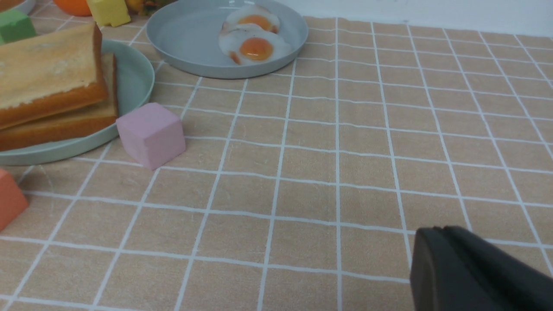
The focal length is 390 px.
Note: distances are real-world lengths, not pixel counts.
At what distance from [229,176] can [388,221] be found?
0.128 m

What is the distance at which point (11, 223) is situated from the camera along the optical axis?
271 millimetres

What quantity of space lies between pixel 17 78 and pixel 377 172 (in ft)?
1.002

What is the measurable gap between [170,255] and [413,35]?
0.421 meters

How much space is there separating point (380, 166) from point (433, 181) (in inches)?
1.74

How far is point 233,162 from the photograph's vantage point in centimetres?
32.5

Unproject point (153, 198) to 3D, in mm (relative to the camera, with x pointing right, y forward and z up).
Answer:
(-98, 293, -27)

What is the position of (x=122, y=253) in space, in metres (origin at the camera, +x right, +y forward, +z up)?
(-0.107, 0.258, -0.060)

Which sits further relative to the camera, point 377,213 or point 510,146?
point 510,146

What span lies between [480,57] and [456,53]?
28 millimetres

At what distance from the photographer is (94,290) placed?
0.239 meters

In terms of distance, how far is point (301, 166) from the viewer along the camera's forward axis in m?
0.327

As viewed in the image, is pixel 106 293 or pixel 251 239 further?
pixel 251 239

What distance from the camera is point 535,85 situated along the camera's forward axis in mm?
439

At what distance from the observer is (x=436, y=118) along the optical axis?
38.6 centimetres

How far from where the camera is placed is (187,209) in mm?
288

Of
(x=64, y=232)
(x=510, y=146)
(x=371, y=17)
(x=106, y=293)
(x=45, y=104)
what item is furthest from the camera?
(x=371, y=17)

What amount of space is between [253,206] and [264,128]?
93 millimetres

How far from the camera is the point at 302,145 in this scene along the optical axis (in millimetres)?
346

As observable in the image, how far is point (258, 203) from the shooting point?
295 millimetres

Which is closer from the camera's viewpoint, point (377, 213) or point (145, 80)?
point (377, 213)

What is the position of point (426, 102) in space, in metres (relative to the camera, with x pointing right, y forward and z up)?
(0.146, 0.405, 0.062)

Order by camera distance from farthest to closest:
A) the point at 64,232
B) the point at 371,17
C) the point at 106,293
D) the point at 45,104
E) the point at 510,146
the point at 371,17, the point at 510,146, the point at 45,104, the point at 64,232, the point at 106,293
